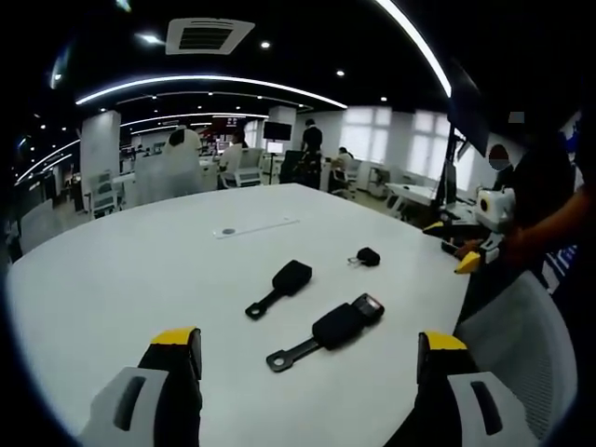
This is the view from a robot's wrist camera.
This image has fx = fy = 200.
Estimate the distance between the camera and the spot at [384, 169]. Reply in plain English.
Looks like 3.90m.
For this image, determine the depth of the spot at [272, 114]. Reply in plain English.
About 5.14m.
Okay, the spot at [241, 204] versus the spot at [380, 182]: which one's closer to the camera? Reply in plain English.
The spot at [241, 204], I think.
